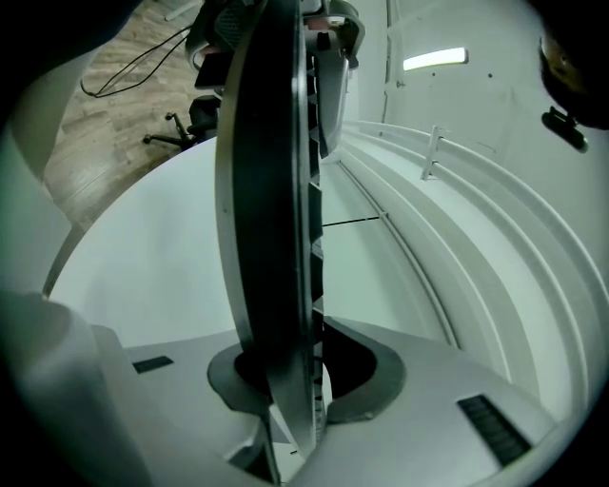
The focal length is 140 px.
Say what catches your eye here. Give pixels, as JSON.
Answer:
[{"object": "lit ceiling strip", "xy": [435, 59]}]

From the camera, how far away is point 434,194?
3.069 feet

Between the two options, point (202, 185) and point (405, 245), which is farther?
point (405, 245)

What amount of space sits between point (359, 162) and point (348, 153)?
21.67 inches

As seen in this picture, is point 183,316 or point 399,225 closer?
point 183,316

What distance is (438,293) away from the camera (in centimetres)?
74.6

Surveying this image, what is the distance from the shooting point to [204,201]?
1.265ft

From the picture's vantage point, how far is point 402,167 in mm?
1306

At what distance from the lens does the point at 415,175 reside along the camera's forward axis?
1167 millimetres

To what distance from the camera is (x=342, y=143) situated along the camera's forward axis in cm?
274.5

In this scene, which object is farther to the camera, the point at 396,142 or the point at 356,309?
the point at 396,142

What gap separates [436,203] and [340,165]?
2115 millimetres

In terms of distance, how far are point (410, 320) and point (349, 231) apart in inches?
33.30

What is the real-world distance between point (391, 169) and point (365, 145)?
102.3 centimetres

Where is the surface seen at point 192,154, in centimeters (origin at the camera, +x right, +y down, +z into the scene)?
(-34.9, -28.3, 33.1)

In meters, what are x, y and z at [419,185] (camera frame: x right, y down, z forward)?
(1.018, -0.554, 1.050)

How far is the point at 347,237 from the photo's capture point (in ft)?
4.041

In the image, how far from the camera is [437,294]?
2.453 ft
